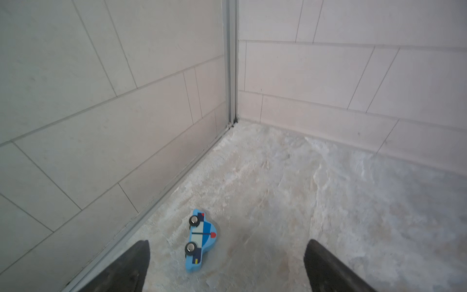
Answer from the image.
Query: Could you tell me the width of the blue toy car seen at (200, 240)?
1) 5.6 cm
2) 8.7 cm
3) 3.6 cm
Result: 3
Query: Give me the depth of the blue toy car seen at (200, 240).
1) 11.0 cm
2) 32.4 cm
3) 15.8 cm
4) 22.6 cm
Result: 4
